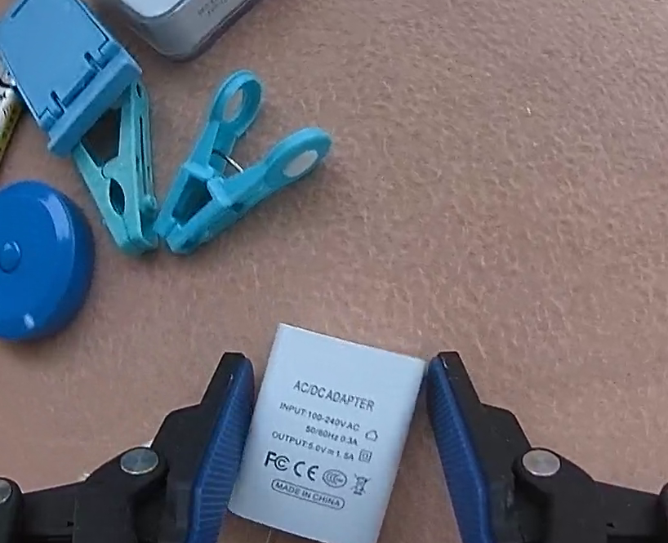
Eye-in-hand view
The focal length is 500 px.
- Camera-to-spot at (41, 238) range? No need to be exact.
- Around 13 cm.
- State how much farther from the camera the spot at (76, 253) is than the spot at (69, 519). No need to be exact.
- 6 cm, approximately.
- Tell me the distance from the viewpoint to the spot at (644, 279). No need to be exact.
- Its depth is about 13 cm.
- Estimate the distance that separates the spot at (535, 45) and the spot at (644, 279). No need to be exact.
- ~8 cm
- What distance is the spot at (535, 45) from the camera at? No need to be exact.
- Approximately 14 cm.
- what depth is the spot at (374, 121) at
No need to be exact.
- Roughly 14 cm from the viewpoint.
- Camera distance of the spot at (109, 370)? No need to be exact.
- It's roughly 14 cm from the lens.
